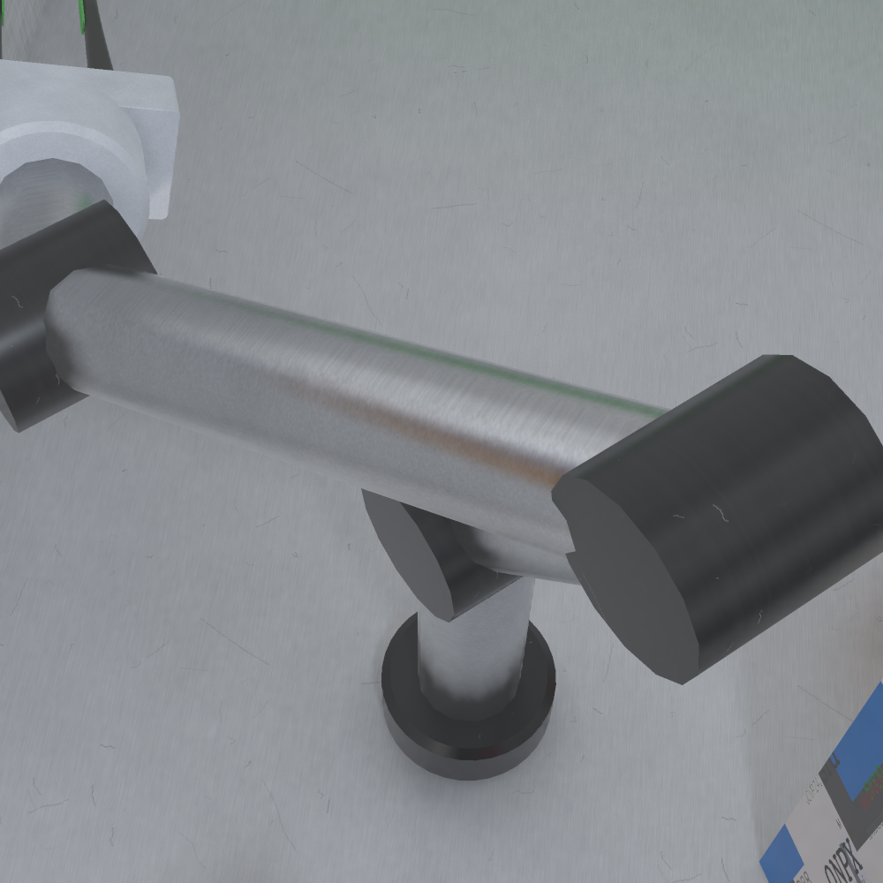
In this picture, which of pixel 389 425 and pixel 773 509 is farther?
pixel 389 425

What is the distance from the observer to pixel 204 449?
79.2cm

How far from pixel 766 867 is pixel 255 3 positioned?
57.3 centimetres

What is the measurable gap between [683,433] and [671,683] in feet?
1.229

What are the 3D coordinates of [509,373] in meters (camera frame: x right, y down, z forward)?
(0.018, -0.018, 0.428)

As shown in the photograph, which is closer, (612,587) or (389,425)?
(612,587)

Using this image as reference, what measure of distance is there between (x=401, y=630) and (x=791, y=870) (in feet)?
0.637

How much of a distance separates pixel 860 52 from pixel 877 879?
0.540m

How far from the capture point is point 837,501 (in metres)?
0.373

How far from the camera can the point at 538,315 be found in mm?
836

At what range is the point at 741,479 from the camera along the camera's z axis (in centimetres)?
36.9

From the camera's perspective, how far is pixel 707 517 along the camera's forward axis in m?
0.364

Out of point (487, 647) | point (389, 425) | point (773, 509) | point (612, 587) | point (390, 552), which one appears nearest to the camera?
point (773, 509)

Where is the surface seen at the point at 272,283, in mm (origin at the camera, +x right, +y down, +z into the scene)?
(-90, -83, 844)

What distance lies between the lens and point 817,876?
24.57 inches

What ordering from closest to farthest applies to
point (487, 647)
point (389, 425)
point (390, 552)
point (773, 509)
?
point (773, 509) < point (389, 425) < point (390, 552) < point (487, 647)

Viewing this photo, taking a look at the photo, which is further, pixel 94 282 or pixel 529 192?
pixel 529 192

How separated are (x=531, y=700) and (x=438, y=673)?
5.9 centimetres

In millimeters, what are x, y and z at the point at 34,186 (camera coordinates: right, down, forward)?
(-147, -92, 576)

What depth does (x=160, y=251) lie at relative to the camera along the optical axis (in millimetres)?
854

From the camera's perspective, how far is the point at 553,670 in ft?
2.300

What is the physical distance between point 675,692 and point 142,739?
9.57 inches

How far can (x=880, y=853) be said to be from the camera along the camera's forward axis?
0.553m
